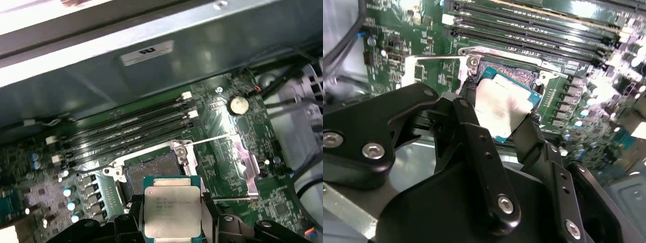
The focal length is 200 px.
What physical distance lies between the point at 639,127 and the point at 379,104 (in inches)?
9.07

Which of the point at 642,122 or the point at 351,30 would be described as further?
the point at 642,122

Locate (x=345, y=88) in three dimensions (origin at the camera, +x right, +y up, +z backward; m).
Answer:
(-0.167, 0.038, -0.239)

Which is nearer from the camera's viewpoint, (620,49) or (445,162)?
(445,162)

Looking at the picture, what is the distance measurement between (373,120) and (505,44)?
14.7cm

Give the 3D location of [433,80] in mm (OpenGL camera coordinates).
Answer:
(-53, 42, -210)

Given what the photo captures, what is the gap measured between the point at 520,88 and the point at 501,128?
0.116 ft

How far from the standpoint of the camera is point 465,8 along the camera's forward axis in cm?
16.7

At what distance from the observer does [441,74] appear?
0.206 metres

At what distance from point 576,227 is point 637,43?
19.1cm

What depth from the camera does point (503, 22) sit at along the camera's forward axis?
0.570ft

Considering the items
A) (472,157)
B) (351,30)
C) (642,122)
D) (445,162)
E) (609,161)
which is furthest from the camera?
(609,161)

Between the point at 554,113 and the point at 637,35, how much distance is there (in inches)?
3.98

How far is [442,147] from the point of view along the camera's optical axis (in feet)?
0.357

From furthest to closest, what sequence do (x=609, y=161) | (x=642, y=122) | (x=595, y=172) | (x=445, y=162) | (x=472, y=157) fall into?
(x=595, y=172)
(x=609, y=161)
(x=642, y=122)
(x=445, y=162)
(x=472, y=157)

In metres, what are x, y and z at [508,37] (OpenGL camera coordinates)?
(0.023, 0.075, -0.181)

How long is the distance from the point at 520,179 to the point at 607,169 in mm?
235

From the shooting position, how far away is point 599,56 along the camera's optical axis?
0.182 metres

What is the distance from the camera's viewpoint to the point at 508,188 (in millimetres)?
67

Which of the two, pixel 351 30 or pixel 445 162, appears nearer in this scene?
pixel 445 162

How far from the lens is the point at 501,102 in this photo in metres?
0.144

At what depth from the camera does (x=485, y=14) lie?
0.559ft

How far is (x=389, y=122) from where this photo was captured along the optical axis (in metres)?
0.074
